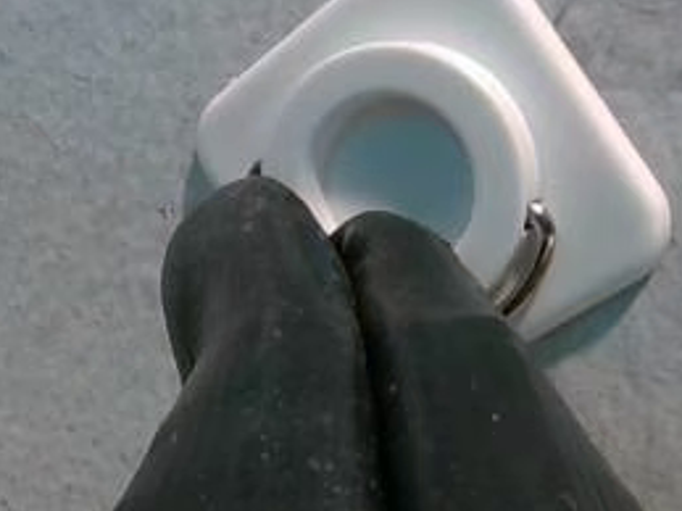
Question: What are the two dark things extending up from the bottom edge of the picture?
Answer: They are the fingers of a gripper.

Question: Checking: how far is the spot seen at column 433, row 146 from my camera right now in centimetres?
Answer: approx. 12 cm

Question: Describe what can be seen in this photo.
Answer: Two dark, rubbery-looking gripper fingers reach up from the bottom of the picture over a white, rounded-corner object with a raised ring around a round recess. A curved, shiny metal piece sits on the right side of the ring. The surface underneath is a mottled bluish grey.

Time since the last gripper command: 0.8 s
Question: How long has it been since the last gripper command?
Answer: It has been 0.8 s since the last gripper command.

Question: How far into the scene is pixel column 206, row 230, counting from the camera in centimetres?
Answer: approx. 11 cm

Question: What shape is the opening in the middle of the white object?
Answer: Round, like a circle

